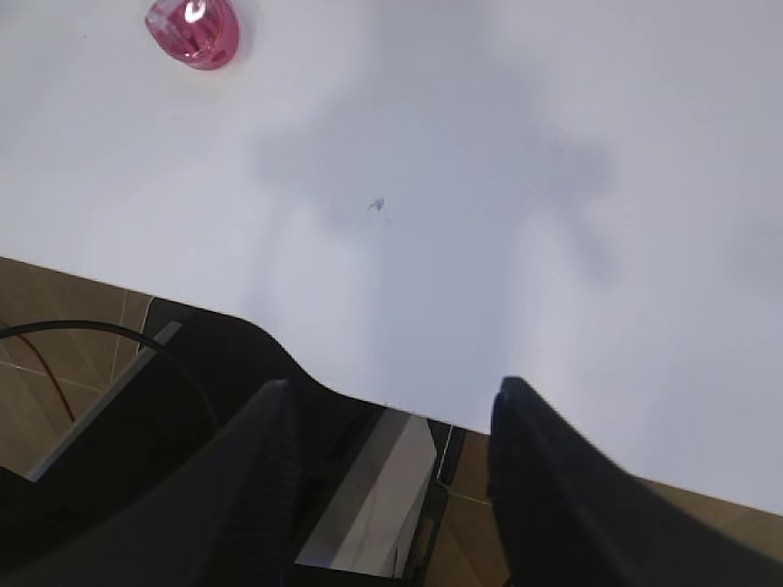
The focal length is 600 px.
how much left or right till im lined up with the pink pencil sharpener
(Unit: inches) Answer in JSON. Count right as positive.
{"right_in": -3.3}
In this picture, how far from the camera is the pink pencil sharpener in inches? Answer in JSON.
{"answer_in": 11.0}
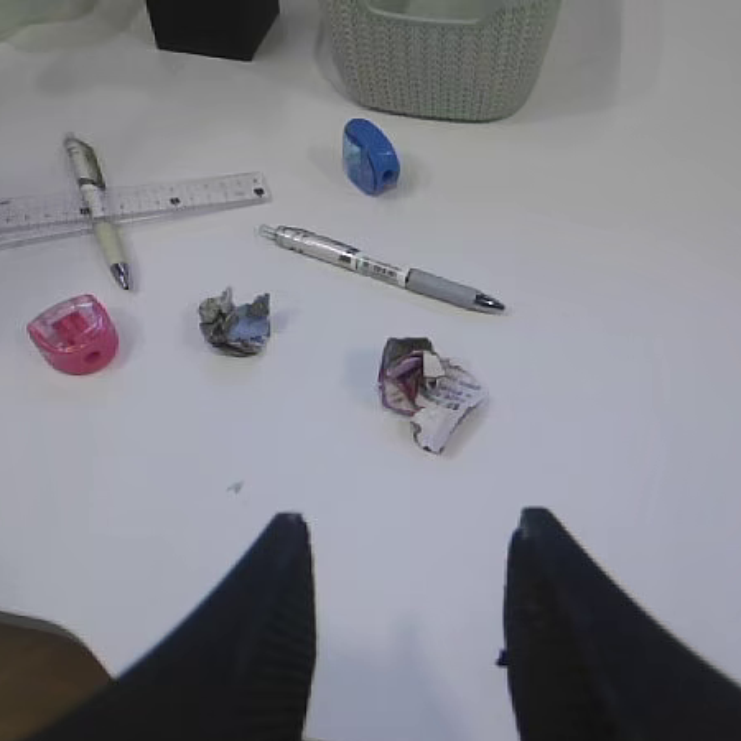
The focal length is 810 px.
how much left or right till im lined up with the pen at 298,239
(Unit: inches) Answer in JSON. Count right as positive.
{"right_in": -2.1}
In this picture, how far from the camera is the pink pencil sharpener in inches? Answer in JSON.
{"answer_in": 16.1}
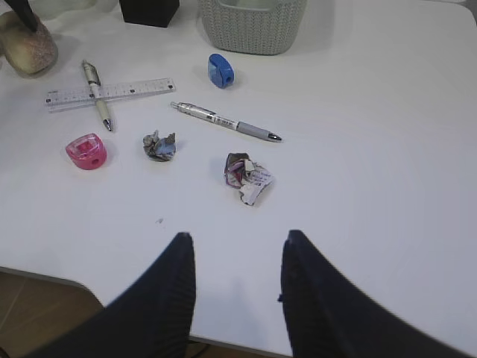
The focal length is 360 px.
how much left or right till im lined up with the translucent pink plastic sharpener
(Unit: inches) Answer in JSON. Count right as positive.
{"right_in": -6.4}
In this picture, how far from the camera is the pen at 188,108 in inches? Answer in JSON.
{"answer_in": 18.1}
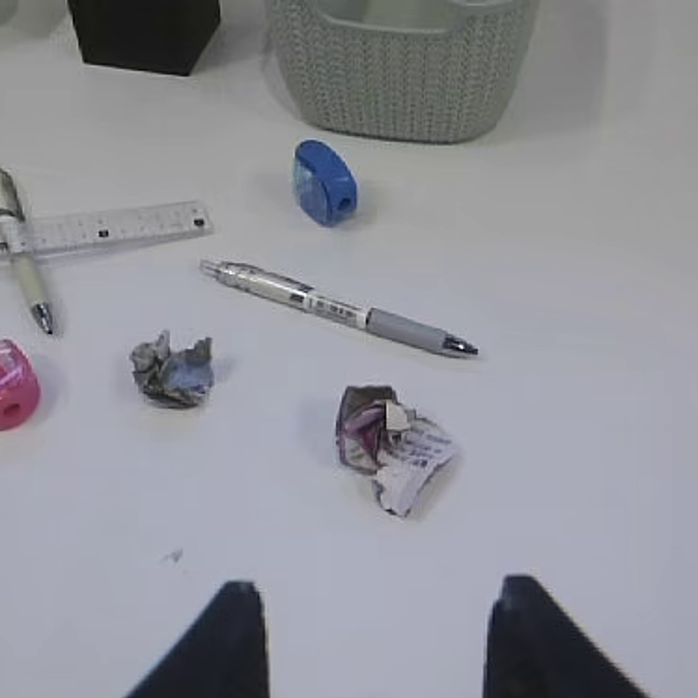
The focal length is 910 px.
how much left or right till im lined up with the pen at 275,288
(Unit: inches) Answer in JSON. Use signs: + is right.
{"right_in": -1.7}
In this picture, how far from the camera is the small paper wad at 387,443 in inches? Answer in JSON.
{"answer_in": 15.4}
